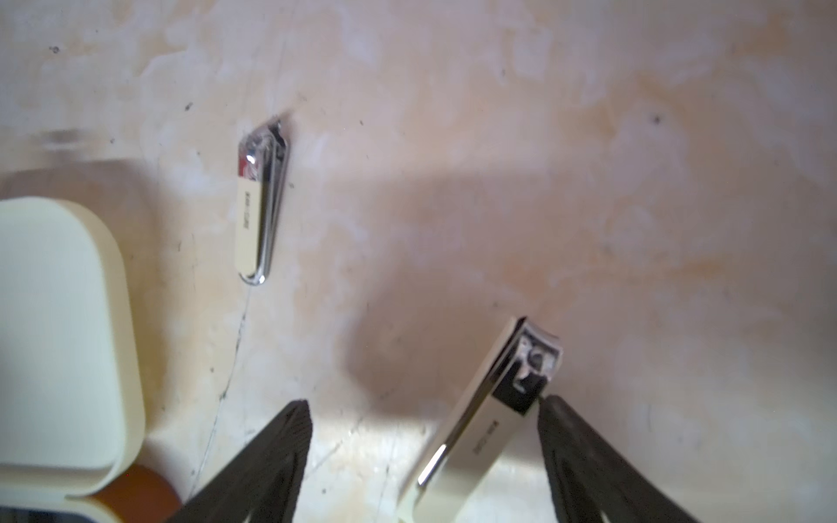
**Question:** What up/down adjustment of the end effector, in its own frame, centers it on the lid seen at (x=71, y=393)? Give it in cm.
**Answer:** Shift 2.4 cm down.

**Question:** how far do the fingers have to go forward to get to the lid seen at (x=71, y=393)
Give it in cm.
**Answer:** Around 3.0 cm to go.

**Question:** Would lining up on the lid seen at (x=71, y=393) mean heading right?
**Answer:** no

